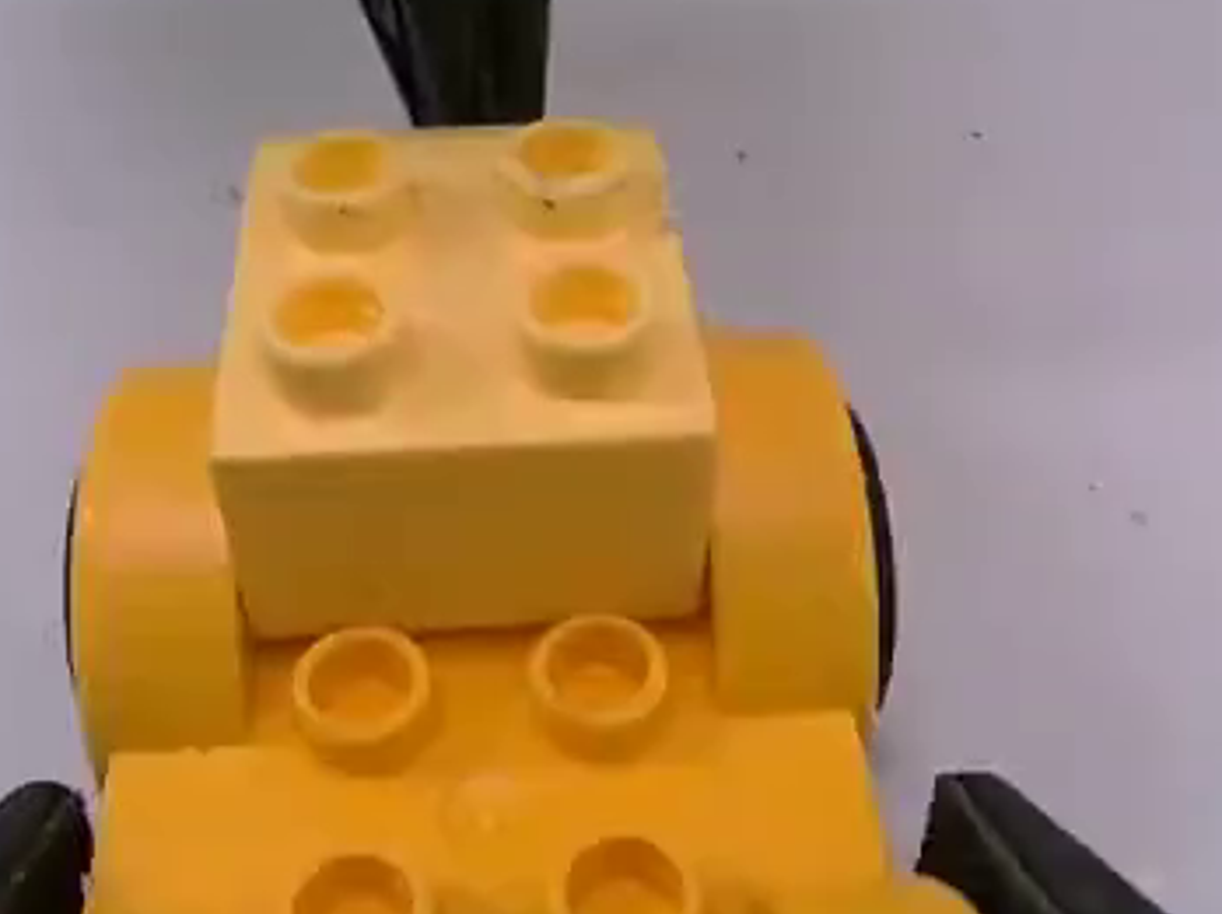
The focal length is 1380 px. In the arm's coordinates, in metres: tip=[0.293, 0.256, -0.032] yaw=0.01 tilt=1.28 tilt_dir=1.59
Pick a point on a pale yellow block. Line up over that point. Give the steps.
Pale yellow block: at (463, 537)
Spot straight below the gripper: (528, 859)
Offset right in the image ≈ -0.004 m
Offset up in the image ≈ 0.012 m
Image right, in the arm's axes = (cos(yaw), sin(yaw)) = (cos(0.01), sin(0.01)) = (1.000, 0.010)
Image up, in the arm's axes = (-sin(yaw), cos(yaw)) = (-0.010, 1.000)
Move = offset right × image right + offset up × image up = -0.004 × (1.000, 0.010) + 0.012 × (-0.010, 1.000) = (-0.004, 0.012) m
Target = tip + move = (0.293, 0.256) + (-0.004, 0.012) = (0.289, 0.268) m
Distance to move = √((-0.004)² + 0.012²) = 0.013 m
Lined up before moving (within 0.02 m)? 0.013 < 0.02, so yes
